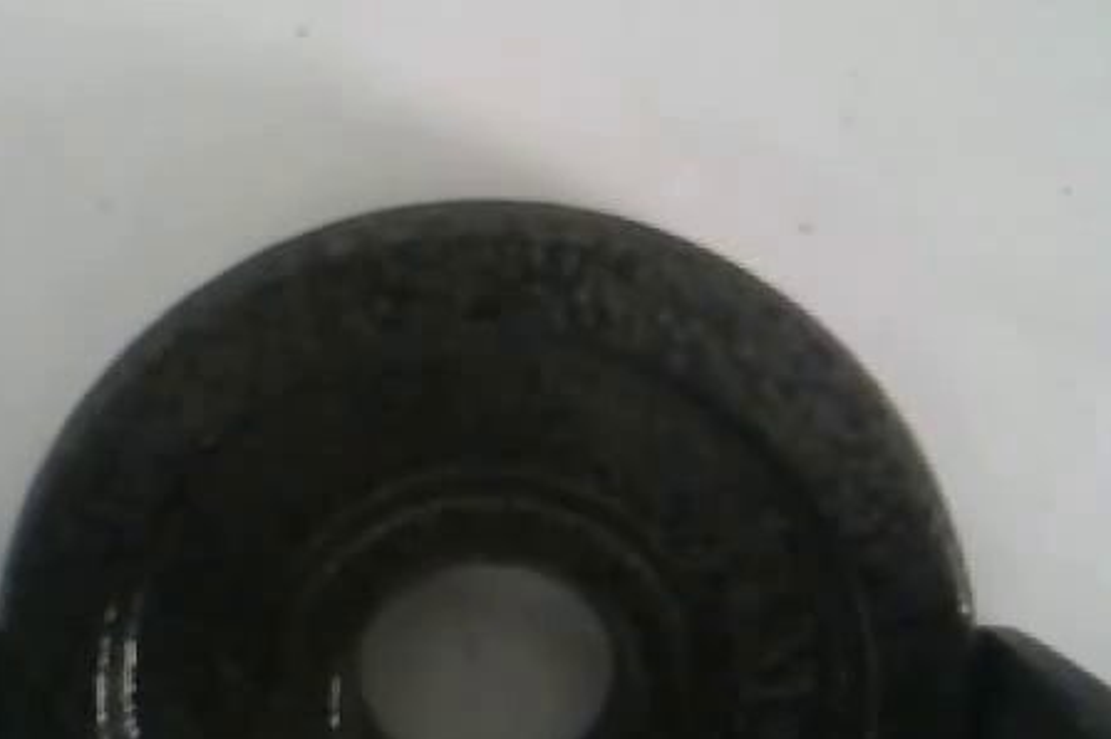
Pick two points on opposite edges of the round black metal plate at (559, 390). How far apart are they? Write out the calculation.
Physical size ≈ 8.2 cm
Opposite edges: (3, 616), (963, 616)
Apparent size = 963 − 3 = 960 px
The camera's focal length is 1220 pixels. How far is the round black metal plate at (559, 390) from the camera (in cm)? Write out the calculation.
Distance from the camera = focal length × physical size ÷ apparent size = 1220 × 8.2 ÷ 960 = 10.4 cm
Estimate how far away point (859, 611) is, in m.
0.10
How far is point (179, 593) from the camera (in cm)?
10.5
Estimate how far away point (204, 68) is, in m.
0.11
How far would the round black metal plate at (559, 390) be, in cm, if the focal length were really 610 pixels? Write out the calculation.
Distance from the camera = focal length × physical size ÷ apparent size = 610 × 8.2 ÷ 960 = 5.2 cm
